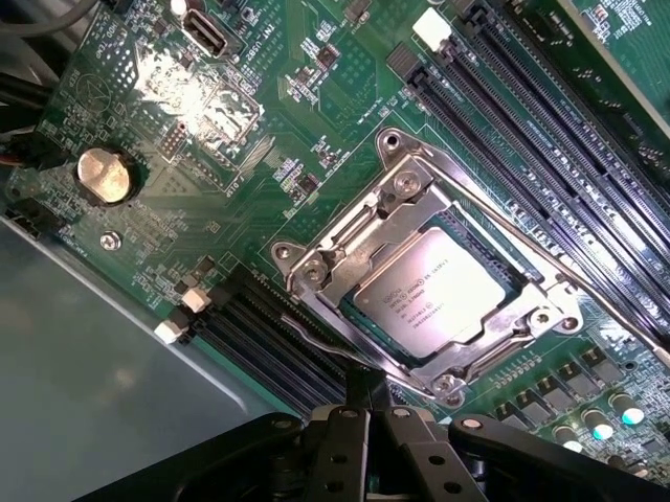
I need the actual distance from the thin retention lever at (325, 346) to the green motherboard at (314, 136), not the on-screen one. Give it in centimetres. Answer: 8.3 centimetres
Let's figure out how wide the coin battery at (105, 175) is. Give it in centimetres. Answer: 2.1 centimetres
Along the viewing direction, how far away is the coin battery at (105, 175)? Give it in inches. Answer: 5.8 inches
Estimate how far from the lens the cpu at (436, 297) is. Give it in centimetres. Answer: 14.7 centimetres
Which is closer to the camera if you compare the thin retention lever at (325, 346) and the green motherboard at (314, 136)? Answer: the green motherboard
